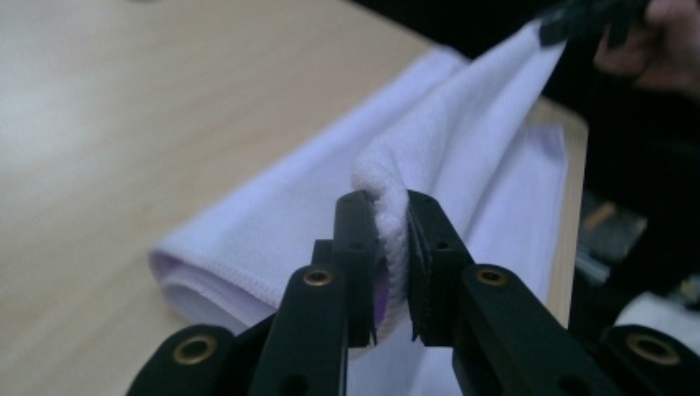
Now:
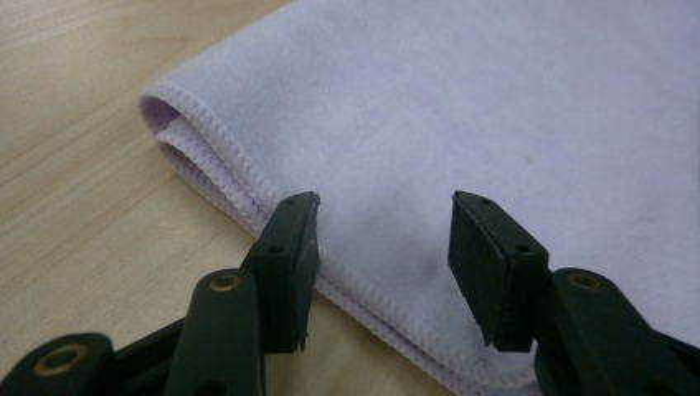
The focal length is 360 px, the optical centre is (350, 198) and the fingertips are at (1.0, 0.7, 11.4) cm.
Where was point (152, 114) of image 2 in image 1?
[157, 267]
